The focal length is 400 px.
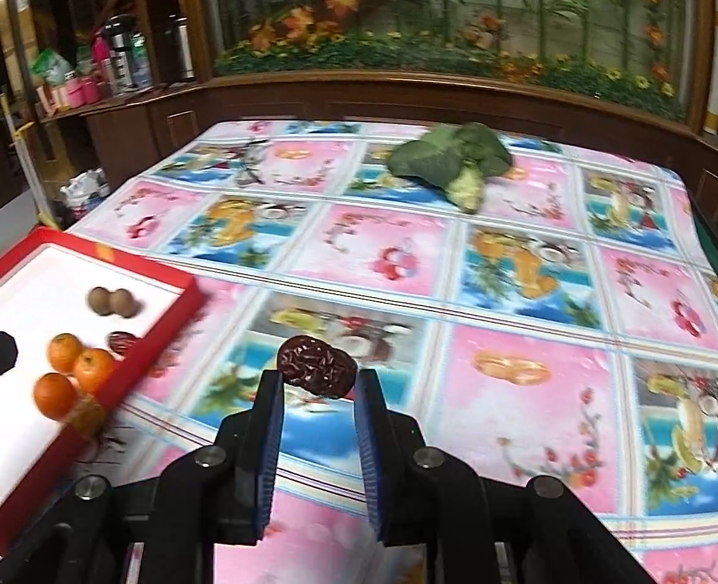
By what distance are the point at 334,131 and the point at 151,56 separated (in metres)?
1.206

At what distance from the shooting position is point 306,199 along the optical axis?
1.369ft

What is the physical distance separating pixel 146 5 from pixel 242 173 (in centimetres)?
125.1

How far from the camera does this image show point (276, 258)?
33.7cm

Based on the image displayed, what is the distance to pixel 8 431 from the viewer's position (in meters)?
0.179

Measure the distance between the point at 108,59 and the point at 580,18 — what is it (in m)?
1.844

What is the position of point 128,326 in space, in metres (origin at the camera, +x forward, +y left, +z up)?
(0.265, 0.174, -0.027)

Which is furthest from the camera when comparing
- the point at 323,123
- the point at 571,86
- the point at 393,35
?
the point at 393,35

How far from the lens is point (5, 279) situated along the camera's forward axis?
0.297m

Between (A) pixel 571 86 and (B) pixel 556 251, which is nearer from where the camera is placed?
(B) pixel 556 251

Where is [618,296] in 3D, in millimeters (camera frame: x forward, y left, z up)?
(289, -225, -5)

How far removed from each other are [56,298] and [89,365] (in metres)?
0.139

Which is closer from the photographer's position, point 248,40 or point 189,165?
point 189,165

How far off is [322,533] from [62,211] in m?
2.226

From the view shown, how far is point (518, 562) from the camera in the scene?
0.057 meters

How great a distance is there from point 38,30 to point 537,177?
2163 millimetres

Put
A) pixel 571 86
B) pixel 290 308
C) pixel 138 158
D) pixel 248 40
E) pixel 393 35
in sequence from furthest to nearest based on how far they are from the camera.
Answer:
1. pixel 138 158
2. pixel 248 40
3. pixel 393 35
4. pixel 571 86
5. pixel 290 308

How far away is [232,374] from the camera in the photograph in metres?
0.242

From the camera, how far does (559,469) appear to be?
0.606 feet

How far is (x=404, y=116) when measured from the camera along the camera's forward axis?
1133 millimetres

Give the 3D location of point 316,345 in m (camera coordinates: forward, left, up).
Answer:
(0.124, 0.013, -0.017)

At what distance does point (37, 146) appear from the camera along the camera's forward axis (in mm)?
1538

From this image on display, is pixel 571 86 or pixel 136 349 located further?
pixel 571 86
